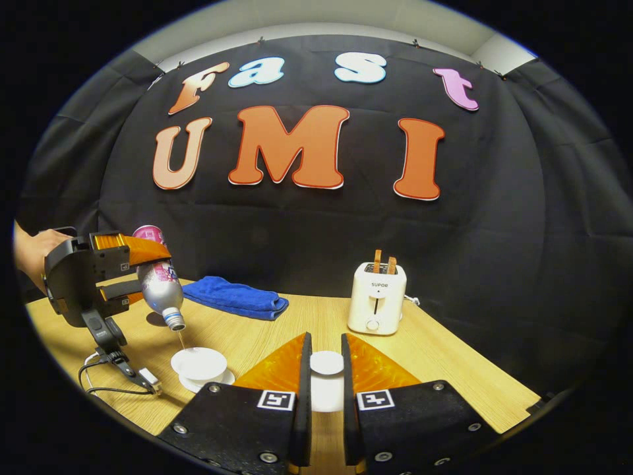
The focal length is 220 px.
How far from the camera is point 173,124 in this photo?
63.4 centimetres

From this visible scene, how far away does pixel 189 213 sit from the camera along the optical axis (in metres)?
0.682

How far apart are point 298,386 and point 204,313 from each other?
543mm

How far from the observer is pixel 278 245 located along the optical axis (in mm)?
679

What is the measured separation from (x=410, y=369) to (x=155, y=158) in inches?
45.71

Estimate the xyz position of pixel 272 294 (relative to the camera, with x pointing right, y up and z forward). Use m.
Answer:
(-0.145, -0.211, 0.658)

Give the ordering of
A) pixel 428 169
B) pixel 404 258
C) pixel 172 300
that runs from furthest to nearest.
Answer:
pixel 404 258
pixel 428 169
pixel 172 300

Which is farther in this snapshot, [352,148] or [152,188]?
[152,188]

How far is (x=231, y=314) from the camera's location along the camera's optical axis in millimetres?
523

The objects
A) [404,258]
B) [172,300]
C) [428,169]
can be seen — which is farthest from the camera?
[404,258]

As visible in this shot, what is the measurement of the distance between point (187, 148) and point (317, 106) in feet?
1.688

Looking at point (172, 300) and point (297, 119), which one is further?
point (297, 119)

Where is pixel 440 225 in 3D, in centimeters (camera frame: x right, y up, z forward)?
(39.3, 4.7, 59.0)

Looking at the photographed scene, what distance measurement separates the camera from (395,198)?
602mm

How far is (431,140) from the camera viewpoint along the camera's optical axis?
530 mm

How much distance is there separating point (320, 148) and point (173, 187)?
58.6 centimetres

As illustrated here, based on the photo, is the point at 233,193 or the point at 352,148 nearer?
the point at 352,148

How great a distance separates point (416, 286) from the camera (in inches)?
25.60

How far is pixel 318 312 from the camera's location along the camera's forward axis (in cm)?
59.7

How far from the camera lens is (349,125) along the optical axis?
0.569 metres

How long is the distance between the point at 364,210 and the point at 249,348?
1.719 feet

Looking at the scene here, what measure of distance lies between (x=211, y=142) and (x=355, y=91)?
1.796 feet

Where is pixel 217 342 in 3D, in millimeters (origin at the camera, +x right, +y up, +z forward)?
(-217, -256, 369)
